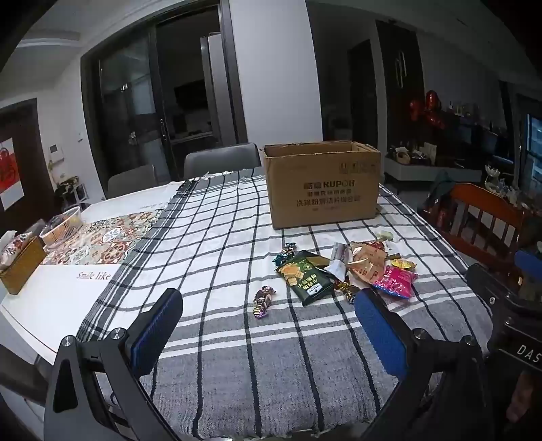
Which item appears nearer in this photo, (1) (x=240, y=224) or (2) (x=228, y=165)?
(1) (x=240, y=224)

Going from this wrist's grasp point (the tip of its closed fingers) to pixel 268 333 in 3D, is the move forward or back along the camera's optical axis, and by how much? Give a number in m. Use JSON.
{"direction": "forward", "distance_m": 0.105}

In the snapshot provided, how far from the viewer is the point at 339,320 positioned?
0.237m

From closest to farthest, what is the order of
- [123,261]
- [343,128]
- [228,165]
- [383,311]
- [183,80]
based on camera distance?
[383,311] < [123,261] < [228,165] < [183,80] < [343,128]

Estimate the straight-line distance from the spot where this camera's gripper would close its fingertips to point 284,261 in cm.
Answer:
21.1

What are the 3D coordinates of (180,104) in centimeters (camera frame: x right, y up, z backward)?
(-133.6, 191.8, -254.4)

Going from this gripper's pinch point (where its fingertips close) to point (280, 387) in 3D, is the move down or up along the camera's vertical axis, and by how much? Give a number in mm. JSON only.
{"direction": "down", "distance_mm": 130}

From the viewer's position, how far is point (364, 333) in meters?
0.212

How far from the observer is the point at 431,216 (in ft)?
1.638

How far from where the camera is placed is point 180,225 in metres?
0.509

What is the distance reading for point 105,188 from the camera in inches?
64.46

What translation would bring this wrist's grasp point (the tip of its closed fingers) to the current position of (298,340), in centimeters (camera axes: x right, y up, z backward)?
(3.6, -9.6, -9.1)

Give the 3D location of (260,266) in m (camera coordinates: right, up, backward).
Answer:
(-0.013, -0.059, -0.345)

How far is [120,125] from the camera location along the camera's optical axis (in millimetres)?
1420

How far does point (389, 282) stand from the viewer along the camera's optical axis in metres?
0.245

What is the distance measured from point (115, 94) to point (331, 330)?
230.4 centimetres

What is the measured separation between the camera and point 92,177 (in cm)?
153.2

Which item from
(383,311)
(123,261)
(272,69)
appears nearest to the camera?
(383,311)

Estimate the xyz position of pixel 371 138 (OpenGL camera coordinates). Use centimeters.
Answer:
(153.1, 138.0, -261.7)

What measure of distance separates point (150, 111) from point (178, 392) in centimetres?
197.7

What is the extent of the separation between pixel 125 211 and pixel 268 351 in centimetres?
77.2

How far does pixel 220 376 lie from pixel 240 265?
0.194 meters

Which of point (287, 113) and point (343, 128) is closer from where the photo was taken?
point (287, 113)

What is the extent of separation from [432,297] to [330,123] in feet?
12.545

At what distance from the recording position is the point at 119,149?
154.2 cm

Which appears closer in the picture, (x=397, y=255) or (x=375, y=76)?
(x=397, y=255)

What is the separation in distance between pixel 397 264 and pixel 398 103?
105.56 inches
